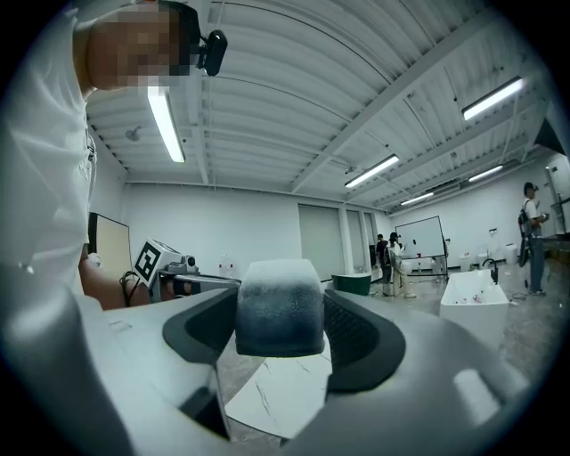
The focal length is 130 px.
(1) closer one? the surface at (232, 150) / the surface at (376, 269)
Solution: the surface at (232, 150)
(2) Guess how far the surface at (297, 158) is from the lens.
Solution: ~2.41 m
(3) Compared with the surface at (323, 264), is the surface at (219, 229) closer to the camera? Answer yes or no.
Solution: yes
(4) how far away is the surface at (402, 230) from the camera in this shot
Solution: ~3.04 m
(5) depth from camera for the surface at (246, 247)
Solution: ~2.85 m
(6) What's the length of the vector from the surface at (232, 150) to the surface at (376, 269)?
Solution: ~5.68 m
